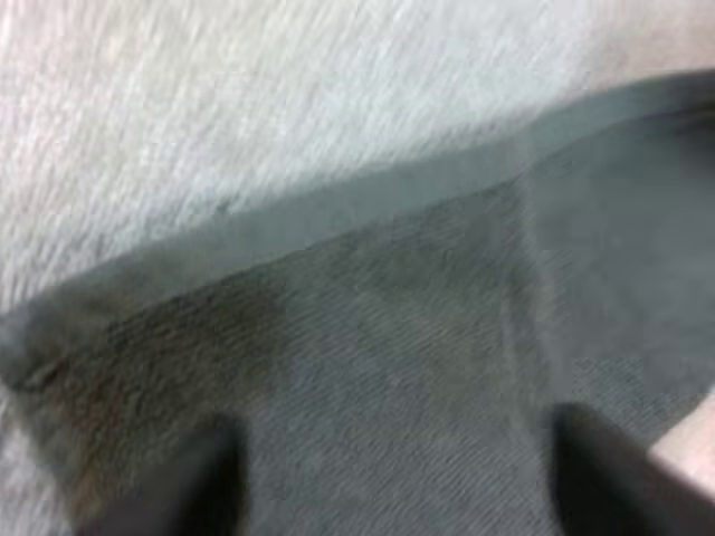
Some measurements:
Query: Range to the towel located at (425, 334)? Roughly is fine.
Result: That's 21 cm.
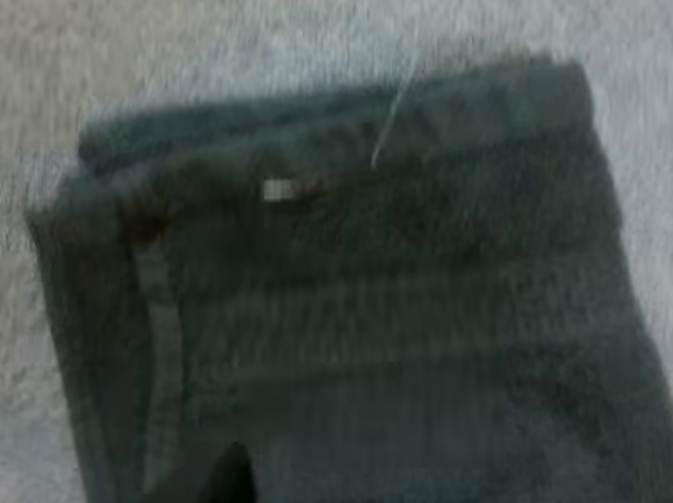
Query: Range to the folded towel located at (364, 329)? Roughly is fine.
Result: That's 26 cm.
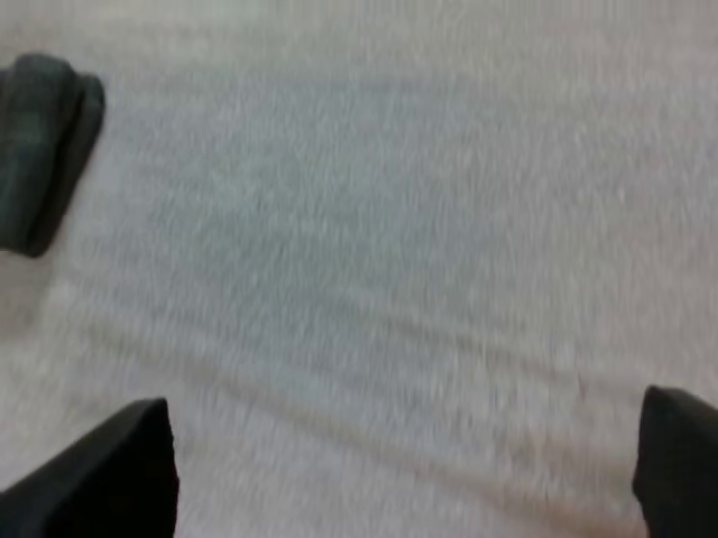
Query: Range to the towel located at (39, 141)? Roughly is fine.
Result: That's 53 cm.
